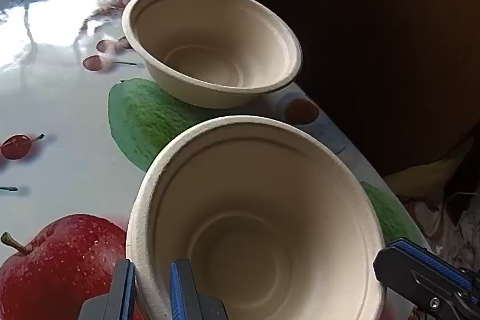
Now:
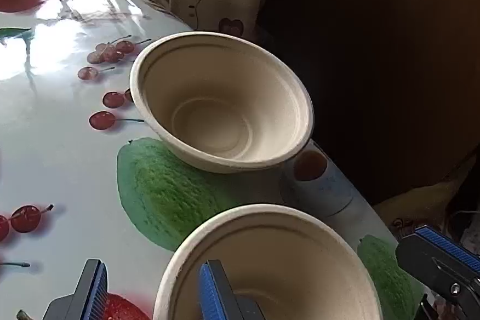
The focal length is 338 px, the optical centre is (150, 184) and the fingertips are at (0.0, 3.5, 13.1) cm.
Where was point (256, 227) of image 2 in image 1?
[241, 139]
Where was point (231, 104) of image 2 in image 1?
[222, 51]
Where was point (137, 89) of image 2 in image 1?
[129, 27]
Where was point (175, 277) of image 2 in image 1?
[153, 189]
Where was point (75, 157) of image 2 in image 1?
[67, 94]
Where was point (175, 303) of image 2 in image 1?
[155, 217]
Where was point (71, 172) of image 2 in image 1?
[63, 106]
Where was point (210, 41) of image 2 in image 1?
out of view
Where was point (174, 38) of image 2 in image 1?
out of view
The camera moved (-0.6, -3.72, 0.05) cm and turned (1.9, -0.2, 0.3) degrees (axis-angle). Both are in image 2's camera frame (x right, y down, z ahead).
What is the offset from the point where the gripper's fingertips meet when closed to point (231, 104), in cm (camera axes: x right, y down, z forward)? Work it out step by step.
Same point in image 1: (222, 51)
Lens distortion: too large to triangulate
Depth ~ 27.0 cm
Right of the camera ~ 6.8 cm
Down from the camera ~ -6.7 cm
From the fingertips = (right, down, depth) - fingertips = (6.8, -6.7, 27.0) - (0.0, 3.5, 13.1) = (6.8, -10.2, 13.9) cm
Between the fingers? no
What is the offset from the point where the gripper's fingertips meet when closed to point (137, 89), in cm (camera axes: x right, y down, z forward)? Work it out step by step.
Same point in image 1: (129, 27)
Lens distortion: too large to triangulate
Depth ~ 20.8 cm
Right of the camera ~ -0.8 cm
Down from the camera ~ -6.1 cm
From the fingertips = (right, down, depth) - fingertips = (-0.8, -6.1, 20.8) - (0.0, 3.5, 13.1) = (-0.8, -9.6, 7.7) cm
Between the fingers? no
